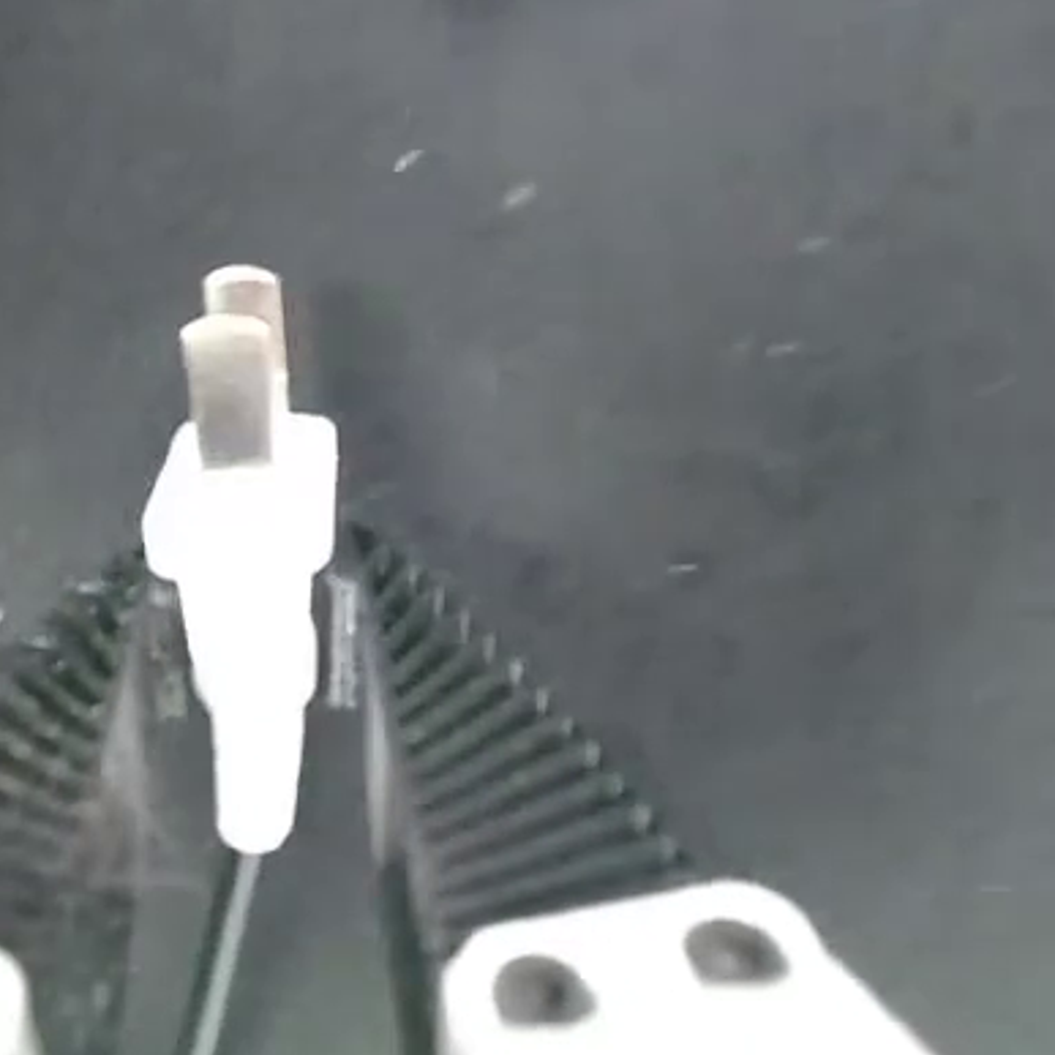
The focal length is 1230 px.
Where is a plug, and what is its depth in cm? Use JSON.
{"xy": [246, 609], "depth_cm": 11.2}
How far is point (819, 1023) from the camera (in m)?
0.071
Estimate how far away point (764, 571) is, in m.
0.140
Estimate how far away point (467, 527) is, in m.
0.134
